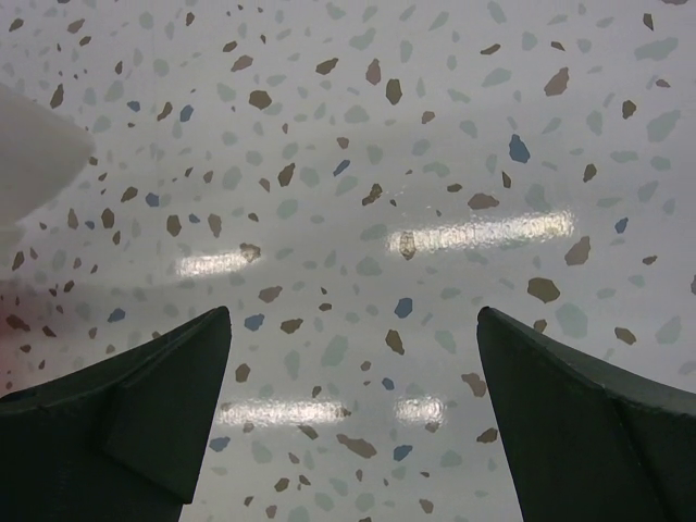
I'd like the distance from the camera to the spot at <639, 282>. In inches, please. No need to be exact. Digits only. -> 11
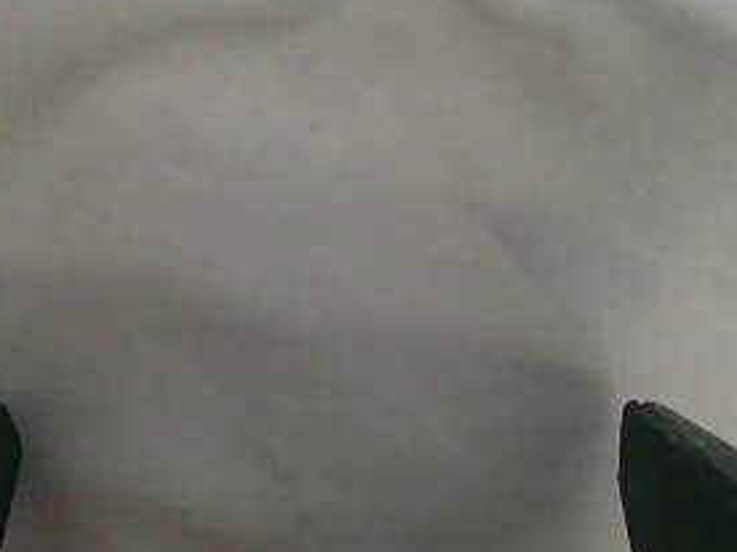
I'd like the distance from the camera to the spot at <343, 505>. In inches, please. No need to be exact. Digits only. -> 6
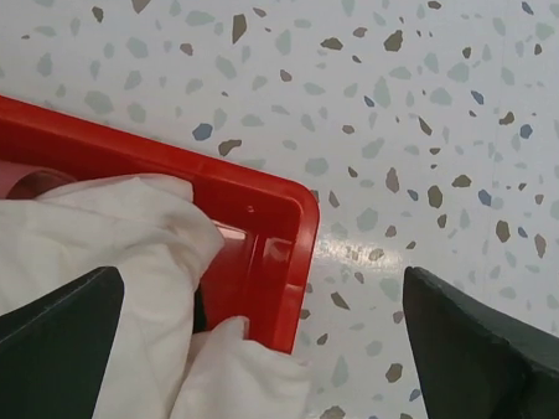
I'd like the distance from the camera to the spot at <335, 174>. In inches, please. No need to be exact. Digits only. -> 15
